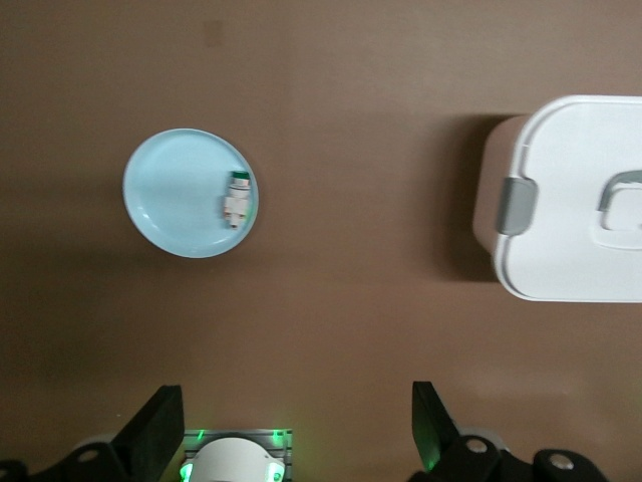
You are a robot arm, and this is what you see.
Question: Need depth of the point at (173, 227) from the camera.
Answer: 0.573m

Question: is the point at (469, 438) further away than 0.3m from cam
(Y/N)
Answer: N

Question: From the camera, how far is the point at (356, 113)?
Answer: 0.539m

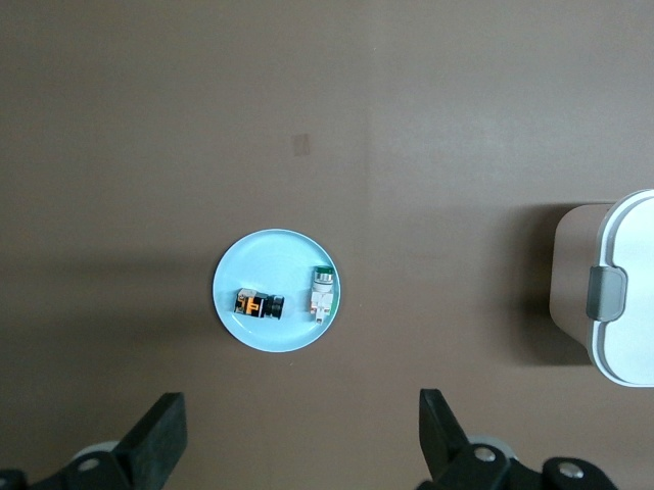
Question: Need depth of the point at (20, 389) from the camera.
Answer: 0.602m

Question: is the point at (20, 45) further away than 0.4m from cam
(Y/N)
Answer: Y

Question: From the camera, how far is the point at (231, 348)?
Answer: 0.606m

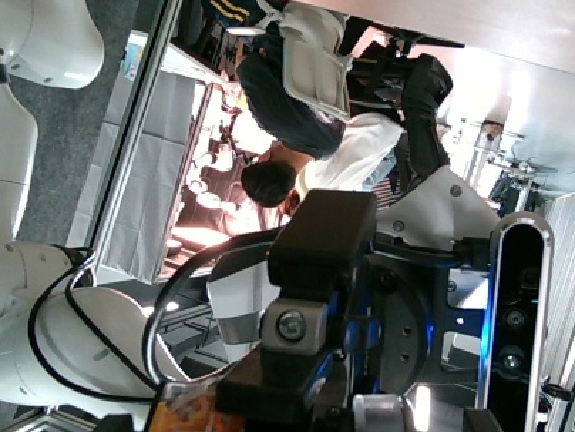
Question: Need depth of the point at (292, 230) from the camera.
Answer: 0.196m

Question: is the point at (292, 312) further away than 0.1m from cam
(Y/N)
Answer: Y

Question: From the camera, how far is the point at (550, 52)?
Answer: 1.159m

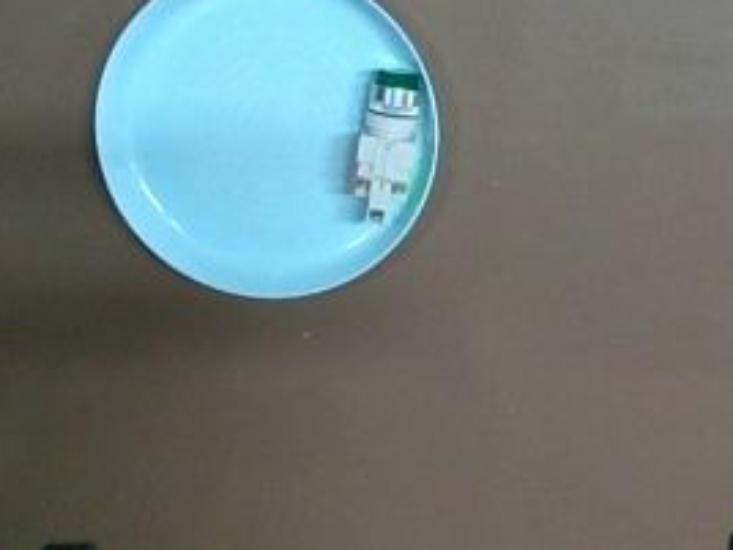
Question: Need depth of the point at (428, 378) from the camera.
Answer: 0.630m

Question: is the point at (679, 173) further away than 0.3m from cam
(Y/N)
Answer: Y

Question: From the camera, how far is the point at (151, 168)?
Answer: 0.601m

